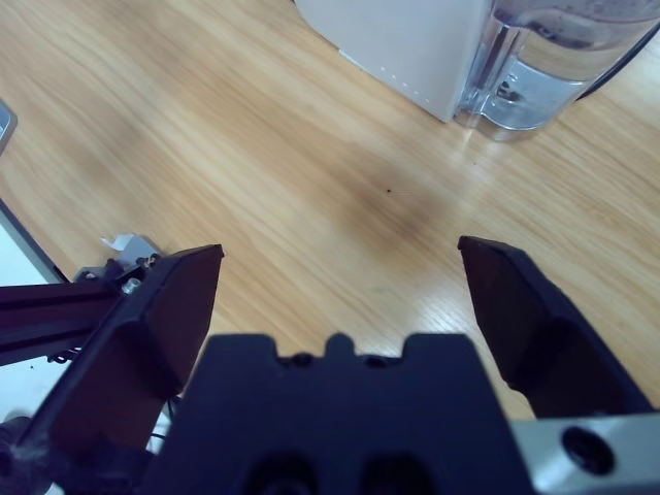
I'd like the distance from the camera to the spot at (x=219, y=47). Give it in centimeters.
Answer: Approx. 31.8 cm.
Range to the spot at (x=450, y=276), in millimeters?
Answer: Approx. 266 mm.
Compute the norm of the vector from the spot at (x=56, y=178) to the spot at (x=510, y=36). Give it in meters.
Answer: Approx. 0.477 m.
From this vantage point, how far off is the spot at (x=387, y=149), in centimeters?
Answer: Approx. 28.0 cm.
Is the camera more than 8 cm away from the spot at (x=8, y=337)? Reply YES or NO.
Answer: YES.
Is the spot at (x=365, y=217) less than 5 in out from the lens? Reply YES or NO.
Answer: NO.
